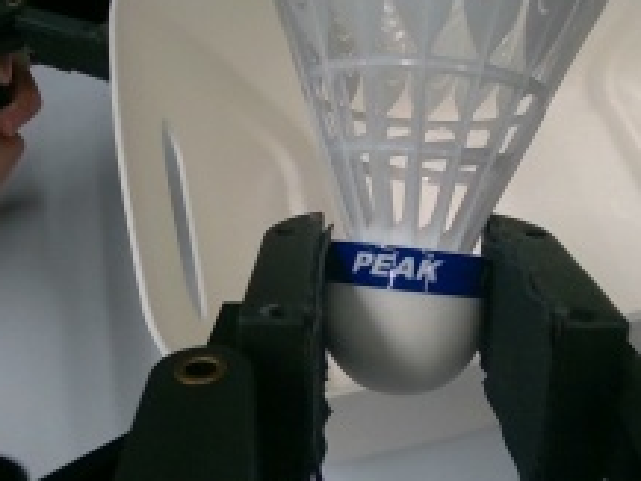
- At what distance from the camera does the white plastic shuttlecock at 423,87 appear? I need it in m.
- Roughly 0.071 meters from the viewpoint.
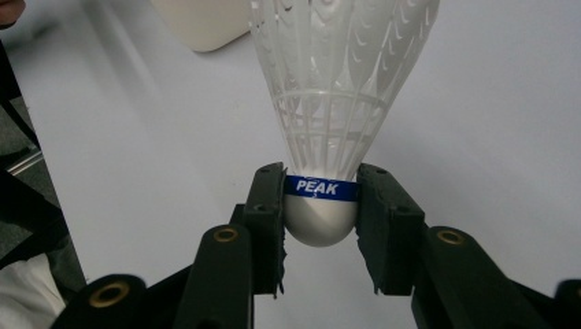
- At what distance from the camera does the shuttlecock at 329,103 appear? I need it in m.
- Roughly 0.071 meters from the viewpoint.
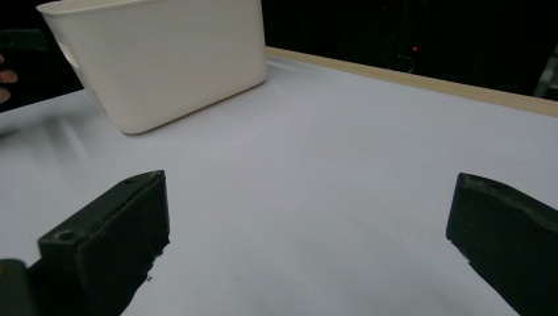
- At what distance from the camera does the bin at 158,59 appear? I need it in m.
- Roughly 0.334 meters from the viewpoint.
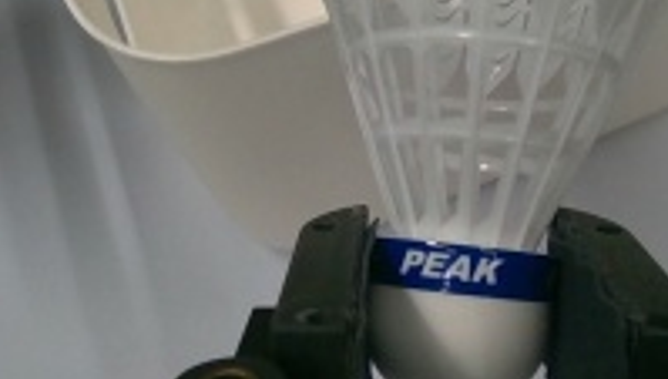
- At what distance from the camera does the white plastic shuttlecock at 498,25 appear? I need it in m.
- Roughly 0.069 meters from the viewpoint.
